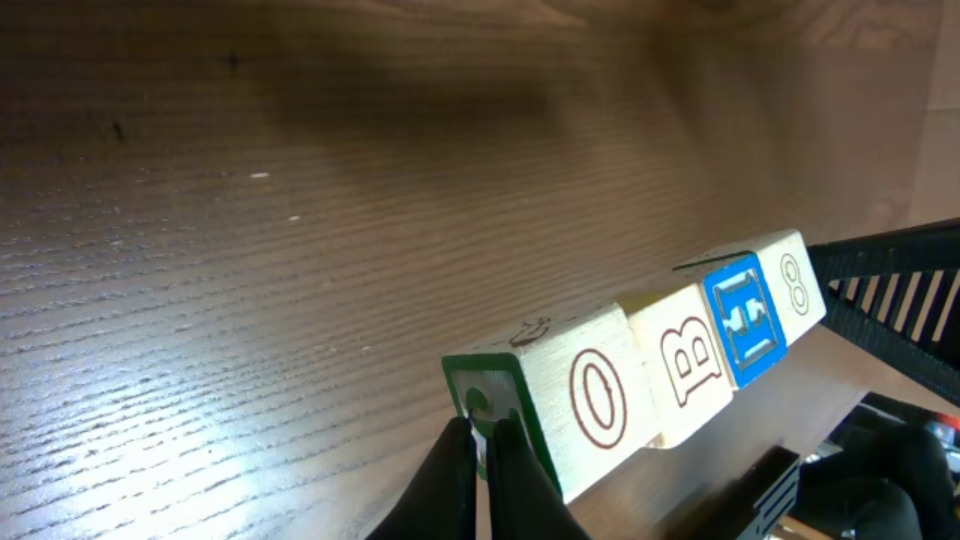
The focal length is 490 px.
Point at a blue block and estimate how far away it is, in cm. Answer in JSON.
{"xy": [744, 314], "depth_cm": 12.5}
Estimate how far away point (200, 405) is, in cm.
16.2
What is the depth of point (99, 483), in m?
0.148
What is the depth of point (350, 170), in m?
0.180
